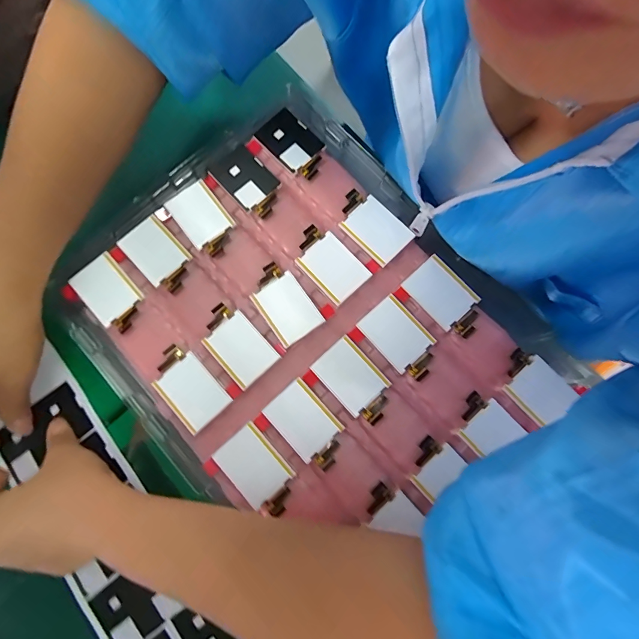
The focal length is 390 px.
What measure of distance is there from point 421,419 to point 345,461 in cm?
6.0

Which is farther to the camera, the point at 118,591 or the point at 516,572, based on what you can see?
the point at 118,591

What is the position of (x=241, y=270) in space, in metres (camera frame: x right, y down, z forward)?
(-0.059, -0.037, 0.290)

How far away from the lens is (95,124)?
0.27 meters

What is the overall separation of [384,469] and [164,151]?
289 mm

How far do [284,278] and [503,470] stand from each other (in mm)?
185

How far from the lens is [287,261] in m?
0.29

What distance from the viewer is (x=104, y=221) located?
0.30 m

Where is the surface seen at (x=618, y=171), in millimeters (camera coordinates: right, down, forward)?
(101, -50, 132)

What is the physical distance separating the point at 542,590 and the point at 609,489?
4.0 cm

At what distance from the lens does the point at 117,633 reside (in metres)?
0.26

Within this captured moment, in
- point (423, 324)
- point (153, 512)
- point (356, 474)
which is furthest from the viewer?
point (423, 324)

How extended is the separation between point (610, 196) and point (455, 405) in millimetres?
155

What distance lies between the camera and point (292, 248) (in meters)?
0.29

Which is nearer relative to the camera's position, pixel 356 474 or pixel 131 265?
pixel 356 474

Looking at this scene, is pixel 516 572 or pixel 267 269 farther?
pixel 267 269

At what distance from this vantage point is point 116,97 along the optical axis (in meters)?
0.27

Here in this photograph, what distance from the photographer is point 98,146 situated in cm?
27.1

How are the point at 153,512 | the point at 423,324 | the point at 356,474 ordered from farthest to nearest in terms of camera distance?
1. the point at 423,324
2. the point at 356,474
3. the point at 153,512

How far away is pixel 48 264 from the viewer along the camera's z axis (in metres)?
0.27

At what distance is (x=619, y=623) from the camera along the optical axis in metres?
0.12

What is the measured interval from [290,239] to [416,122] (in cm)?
13.2

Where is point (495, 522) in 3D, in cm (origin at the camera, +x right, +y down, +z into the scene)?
(6.8, 7.9, 14.8)
